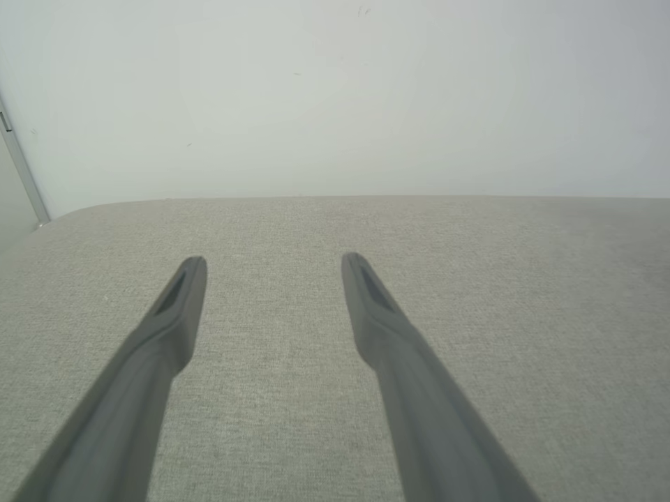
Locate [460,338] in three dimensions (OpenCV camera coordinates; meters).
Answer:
(0.092, 0.065, 0.267)

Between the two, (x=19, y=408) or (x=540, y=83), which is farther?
(x=540, y=83)

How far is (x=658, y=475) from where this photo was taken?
200 millimetres

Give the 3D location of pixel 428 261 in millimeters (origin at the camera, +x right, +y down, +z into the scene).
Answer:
(90, 10, 348)

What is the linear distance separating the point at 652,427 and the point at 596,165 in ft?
2.08

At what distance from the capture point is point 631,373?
9.88 inches

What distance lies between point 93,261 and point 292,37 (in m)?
0.46

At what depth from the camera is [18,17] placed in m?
0.48

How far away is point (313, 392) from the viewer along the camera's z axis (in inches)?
8.77

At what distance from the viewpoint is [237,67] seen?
560 millimetres

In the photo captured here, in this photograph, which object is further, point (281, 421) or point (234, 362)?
point (234, 362)

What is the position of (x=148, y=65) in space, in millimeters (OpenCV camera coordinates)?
(-322, -324, 542)

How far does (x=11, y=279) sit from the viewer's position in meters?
0.31

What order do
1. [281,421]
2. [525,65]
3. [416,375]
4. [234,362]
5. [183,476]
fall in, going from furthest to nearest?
[525,65]
[234,362]
[281,421]
[183,476]
[416,375]

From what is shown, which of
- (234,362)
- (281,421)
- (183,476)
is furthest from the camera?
(234,362)

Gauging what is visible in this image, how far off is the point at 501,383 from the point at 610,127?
2.169ft

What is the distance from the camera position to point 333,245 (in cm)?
37.1

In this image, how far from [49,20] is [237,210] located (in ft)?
1.57

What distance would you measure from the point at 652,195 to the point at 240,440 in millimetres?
919

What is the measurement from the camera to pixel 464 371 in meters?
0.24

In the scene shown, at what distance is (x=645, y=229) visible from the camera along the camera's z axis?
0.43 metres

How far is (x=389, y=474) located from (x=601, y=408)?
144 millimetres
